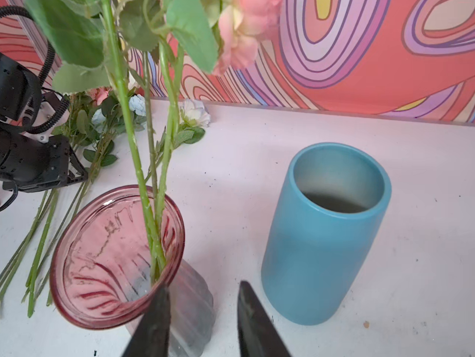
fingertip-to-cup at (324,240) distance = 13.0 cm
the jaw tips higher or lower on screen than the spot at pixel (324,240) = lower
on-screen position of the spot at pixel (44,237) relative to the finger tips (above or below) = above
